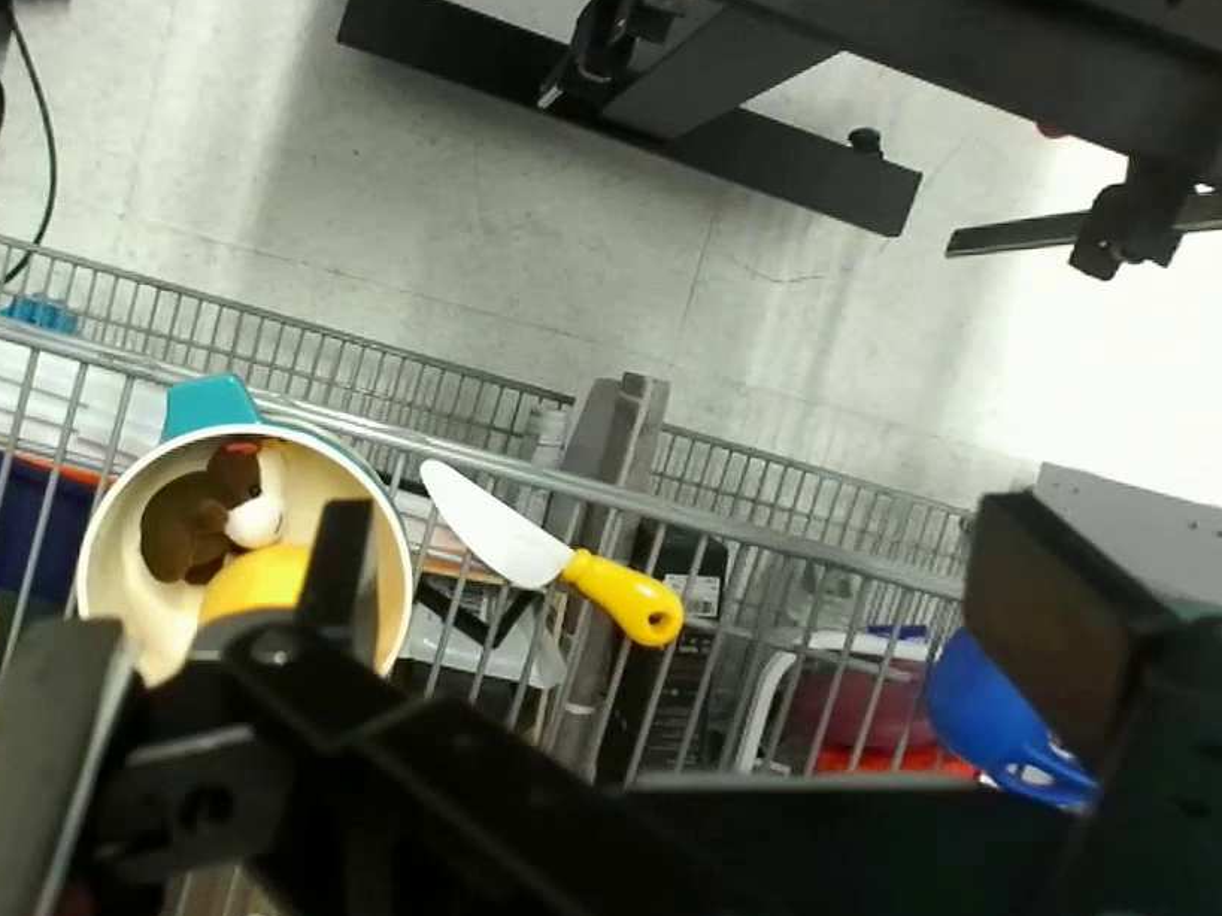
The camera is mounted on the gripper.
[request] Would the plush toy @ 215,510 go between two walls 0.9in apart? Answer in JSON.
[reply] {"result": false}
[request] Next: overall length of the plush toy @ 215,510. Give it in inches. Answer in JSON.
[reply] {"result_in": 2.4}
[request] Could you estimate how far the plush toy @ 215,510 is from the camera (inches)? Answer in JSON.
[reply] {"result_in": 16.4}
